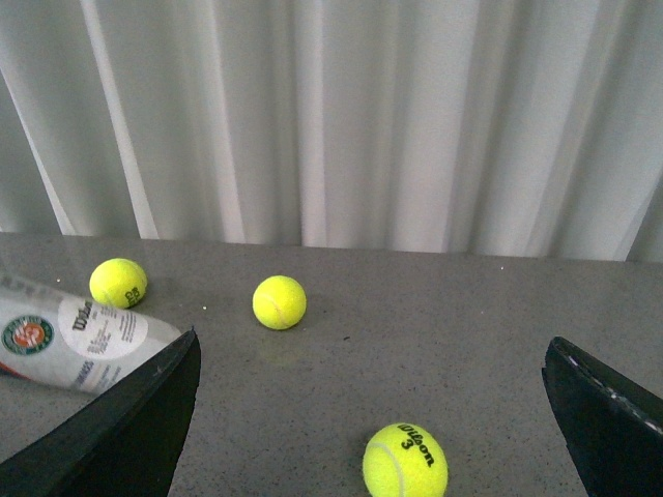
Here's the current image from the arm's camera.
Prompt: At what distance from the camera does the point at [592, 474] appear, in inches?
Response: 3.3 inches

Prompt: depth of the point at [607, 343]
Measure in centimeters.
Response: 52.0 centimeters

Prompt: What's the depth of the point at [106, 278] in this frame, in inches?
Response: 21.1 inches

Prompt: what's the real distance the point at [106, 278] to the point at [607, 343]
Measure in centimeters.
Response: 65.1 centimeters

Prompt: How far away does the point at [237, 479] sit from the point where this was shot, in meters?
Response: 0.351 meters

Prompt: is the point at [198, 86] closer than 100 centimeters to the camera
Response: yep

